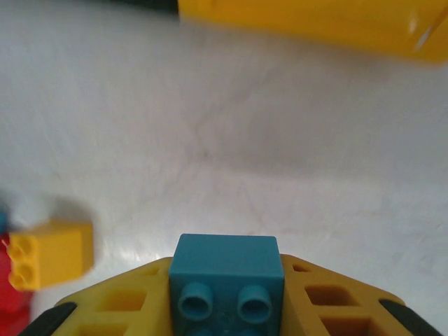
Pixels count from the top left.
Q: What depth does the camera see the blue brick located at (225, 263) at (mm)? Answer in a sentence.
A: The blue brick located at (225, 263) is at a depth of 77 mm.
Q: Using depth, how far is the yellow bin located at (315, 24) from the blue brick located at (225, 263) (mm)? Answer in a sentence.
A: Measured in 3D, the distance from the yellow bin located at (315, 24) to the blue brick located at (225, 263) is 104 mm.
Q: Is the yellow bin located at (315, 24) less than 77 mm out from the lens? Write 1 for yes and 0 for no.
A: 0
